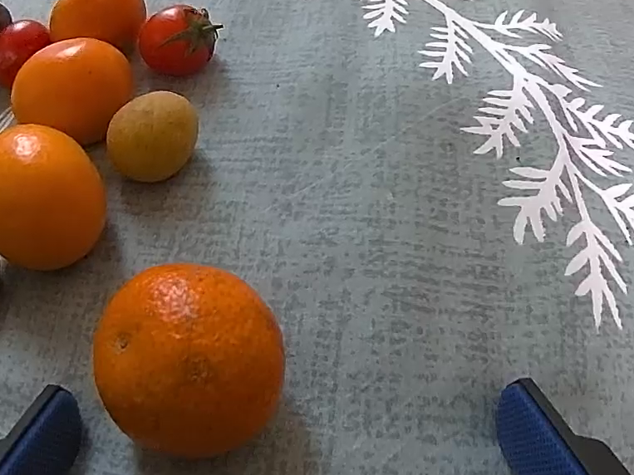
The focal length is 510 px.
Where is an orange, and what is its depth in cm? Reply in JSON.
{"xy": [189, 345], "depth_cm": 8.5}
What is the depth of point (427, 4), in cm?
19.9
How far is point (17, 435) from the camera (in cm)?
8.3
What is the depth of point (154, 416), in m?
0.085
